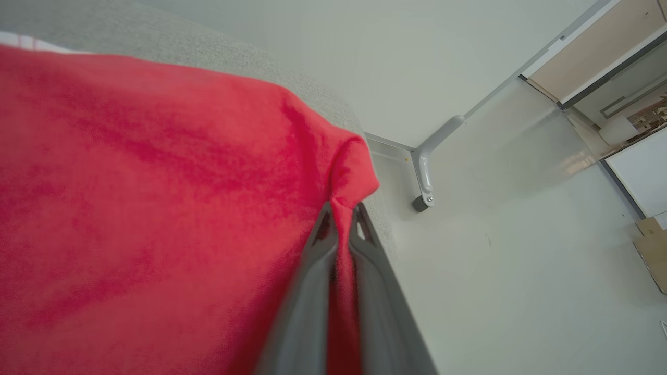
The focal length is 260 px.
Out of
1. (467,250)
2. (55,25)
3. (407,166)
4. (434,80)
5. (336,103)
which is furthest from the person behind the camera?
(407,166)

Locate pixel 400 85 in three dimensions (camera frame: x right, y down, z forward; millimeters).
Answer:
(158, -237, 597)

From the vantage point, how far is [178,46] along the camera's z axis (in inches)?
6.47

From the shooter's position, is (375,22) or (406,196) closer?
(375,22)

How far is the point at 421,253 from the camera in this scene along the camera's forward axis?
773 mm

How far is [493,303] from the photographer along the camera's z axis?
787 mm

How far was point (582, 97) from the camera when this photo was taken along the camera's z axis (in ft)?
8.945

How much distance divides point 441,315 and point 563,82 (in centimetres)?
358.2

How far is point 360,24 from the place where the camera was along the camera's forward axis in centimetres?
47.5

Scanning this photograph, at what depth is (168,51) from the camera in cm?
15.6

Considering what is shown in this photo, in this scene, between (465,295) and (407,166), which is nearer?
(465,295)

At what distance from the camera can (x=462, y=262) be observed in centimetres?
82.8

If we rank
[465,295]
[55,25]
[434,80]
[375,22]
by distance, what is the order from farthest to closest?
[465,295], [434,80], [375,22], [55,25]

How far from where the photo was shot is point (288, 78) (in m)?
0.218

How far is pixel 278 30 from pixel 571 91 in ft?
12.645

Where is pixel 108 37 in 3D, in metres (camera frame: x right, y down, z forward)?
(-0.125, -0.083, 0.136)

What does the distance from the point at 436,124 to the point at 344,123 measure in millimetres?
572

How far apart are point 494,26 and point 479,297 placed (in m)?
0.726

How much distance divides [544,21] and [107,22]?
687mm

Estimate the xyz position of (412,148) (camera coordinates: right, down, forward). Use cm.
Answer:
(25.2, -12.0, 81.1)

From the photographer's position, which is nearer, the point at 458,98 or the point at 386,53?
the point at 386,53

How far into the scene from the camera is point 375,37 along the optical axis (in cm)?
49.7

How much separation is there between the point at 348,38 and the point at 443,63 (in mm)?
221
